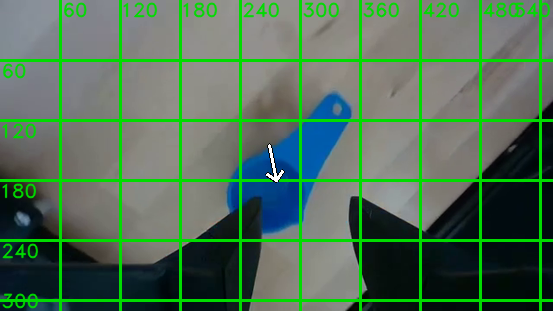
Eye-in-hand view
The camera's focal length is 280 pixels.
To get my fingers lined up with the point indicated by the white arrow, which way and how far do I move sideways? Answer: 1.2 centimeters left
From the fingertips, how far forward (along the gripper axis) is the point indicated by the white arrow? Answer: 10.9 centimeters
